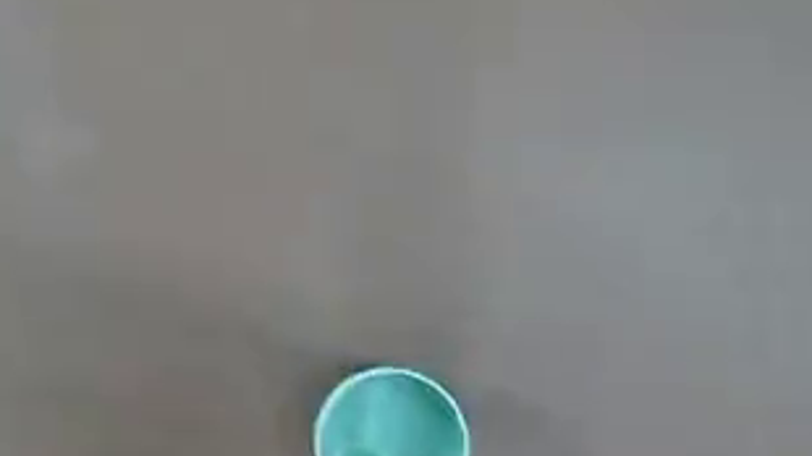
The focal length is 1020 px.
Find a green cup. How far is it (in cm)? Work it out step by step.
Location: (394, 438)
Endpoints: (315, 444), (470, 444)
Span in the image = 470 - 315 = 155 px
Real span: about 8.5 cm
Depth = focal length * real span / span in the image = 1020 * 8.5 / 155 = 55.9 cm
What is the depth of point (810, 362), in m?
0.544
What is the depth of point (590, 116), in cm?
56.1
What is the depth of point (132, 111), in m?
0.609
